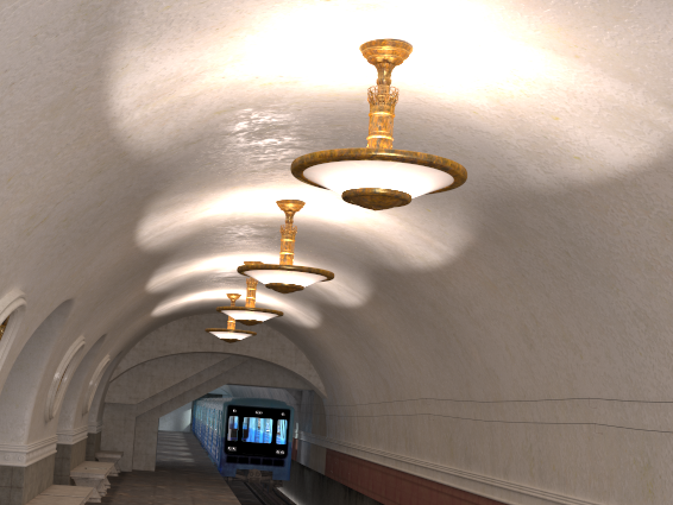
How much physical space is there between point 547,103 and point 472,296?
16.3ft

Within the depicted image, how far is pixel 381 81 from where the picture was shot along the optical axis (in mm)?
6199

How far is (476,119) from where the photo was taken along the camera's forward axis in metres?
7.29

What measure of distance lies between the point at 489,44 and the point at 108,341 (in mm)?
13212

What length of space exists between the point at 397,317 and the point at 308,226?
3.03m

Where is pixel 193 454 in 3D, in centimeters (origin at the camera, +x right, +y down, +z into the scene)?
(-502, 710, 3645)

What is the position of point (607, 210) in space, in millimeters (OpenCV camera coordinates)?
(1858, -279, 7523)

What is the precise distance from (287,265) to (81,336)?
4513 millimetres

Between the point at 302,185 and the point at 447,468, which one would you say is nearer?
the point at 302,185

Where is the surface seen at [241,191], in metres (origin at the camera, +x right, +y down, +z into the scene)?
(-0.92, -0.59, 10.29)

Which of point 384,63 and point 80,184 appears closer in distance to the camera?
point 384,63

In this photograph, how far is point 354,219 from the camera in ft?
37.2

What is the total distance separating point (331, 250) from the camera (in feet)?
44.1

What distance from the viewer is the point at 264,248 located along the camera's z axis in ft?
47.1

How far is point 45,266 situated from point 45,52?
13.4ft

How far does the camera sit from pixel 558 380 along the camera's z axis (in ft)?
33.9

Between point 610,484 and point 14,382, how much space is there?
667 cm

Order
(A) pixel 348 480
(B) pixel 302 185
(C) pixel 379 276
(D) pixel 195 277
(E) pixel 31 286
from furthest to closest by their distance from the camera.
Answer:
(A) pixel 348 480 → (D) pixel 195 277 → (C) pixel 379 276 → (B) pixel 302 185 → (E) pixel 31 286

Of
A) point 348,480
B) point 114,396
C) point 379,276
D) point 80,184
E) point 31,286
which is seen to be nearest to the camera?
point 80,184

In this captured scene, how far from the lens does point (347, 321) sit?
1785 cm

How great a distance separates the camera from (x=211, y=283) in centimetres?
1830

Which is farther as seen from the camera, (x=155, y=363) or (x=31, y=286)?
(x=155, y=363)

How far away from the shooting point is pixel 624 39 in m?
5.51
